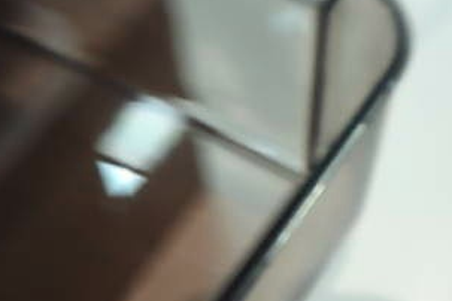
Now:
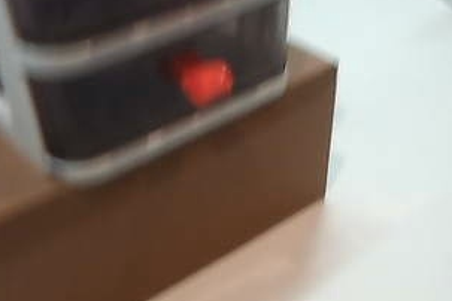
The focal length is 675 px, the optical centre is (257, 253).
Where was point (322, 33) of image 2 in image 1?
out of view
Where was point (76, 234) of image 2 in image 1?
out of view
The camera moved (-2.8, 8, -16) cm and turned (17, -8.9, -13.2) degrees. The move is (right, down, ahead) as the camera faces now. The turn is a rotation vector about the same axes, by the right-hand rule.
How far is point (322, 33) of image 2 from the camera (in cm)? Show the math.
In image 1: out of view, so can't triangulate
Estimated depth ≈ 57.9 cm
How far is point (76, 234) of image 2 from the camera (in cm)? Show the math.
In image 1: out of view, so can't triangulate
Estimated depth ≈ 29.8 cm
